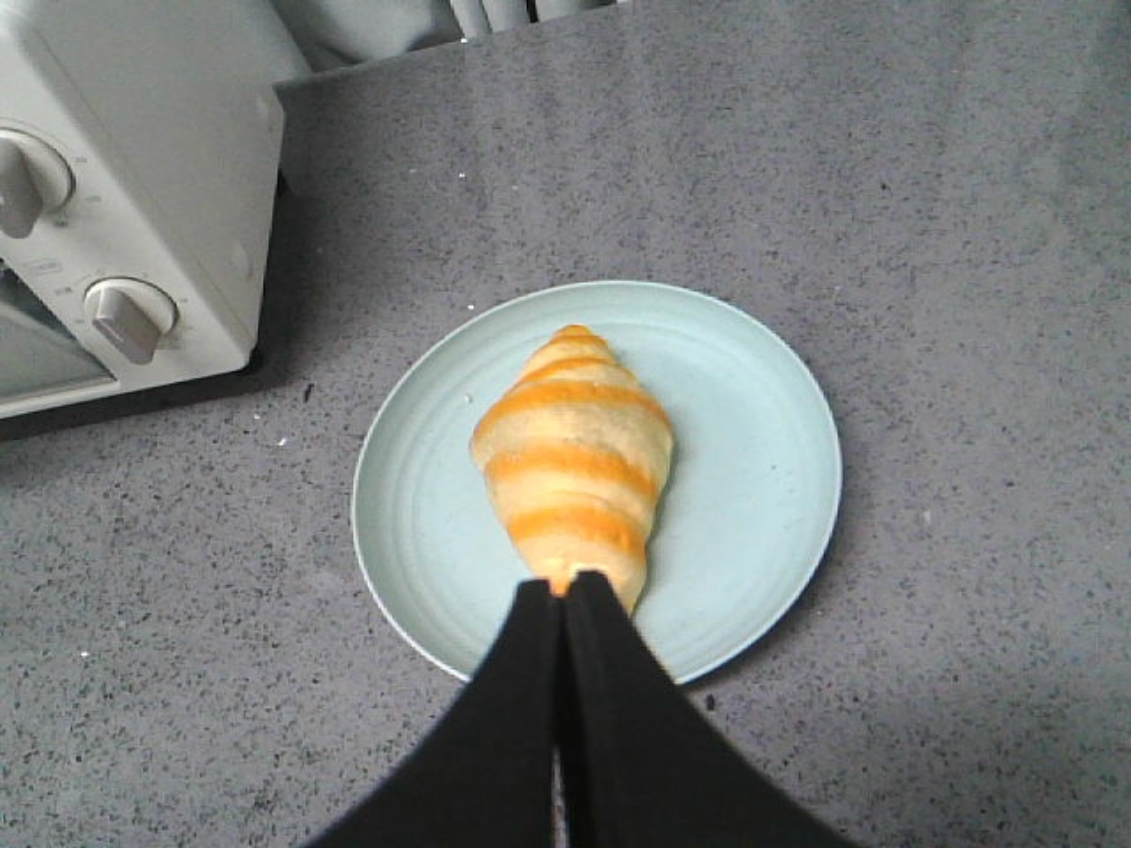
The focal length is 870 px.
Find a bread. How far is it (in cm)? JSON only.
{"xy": [571, 451], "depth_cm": 33.4}
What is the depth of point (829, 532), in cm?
31.6
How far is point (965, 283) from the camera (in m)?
0.410
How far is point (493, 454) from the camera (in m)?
0.351
